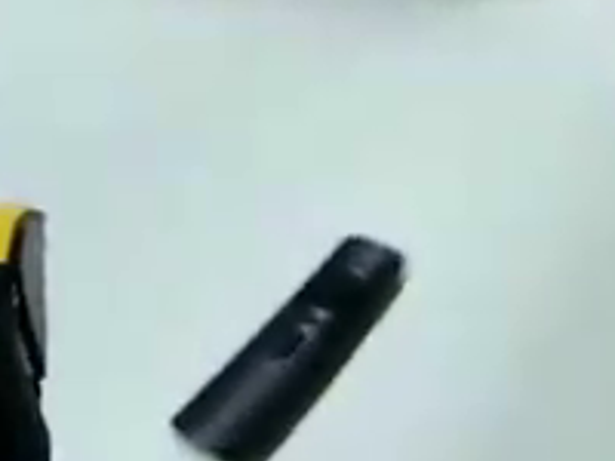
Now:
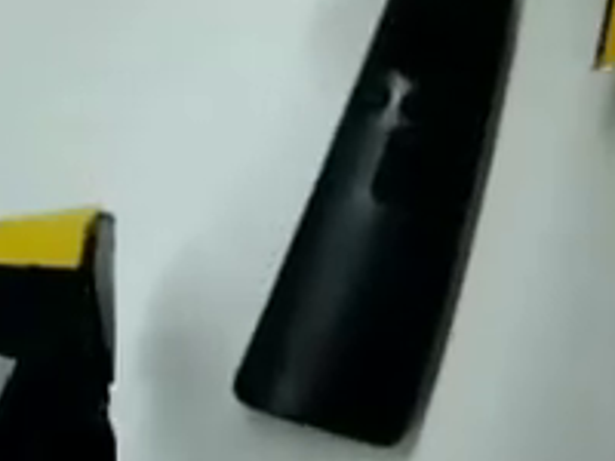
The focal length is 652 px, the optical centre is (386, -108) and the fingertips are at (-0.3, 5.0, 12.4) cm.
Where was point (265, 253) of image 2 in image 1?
[217, 371]
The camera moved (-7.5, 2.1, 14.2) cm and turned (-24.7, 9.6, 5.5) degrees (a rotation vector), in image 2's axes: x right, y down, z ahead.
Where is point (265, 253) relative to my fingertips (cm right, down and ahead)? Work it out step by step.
In image 1: (217, 371)
Lens distortion: too large to triangulate
Depth by eye ≈ 14.4 cm
Right of the camera ≈ -3.0 cm
Down from the camera ≈ 9.1 cm
Offset = (right, down, depth) - fingertips = (-3.0, 9.1, 14.4) - (-0.3, 5.0, 12.4) = (-2.7, 4.1, 2.0) cm
Is that point where the fingertips would close? no
